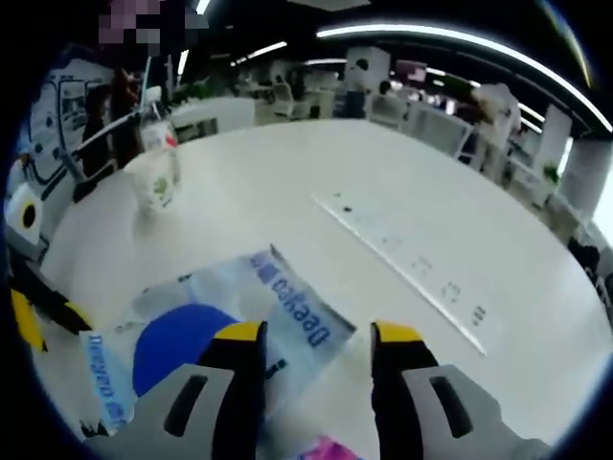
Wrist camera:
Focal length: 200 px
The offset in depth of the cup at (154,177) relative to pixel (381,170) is -0.184 m.
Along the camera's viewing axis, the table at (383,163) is 0.394 m out.
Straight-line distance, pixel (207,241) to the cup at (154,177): 0.111 m.
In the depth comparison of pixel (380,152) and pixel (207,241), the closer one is pixel (207,241).
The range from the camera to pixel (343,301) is 0.157 m.
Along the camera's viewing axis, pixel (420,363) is 0.061 m out.
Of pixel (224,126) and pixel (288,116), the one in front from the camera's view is pixel (224,126).
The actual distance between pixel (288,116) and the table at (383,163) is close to 2.777 m.
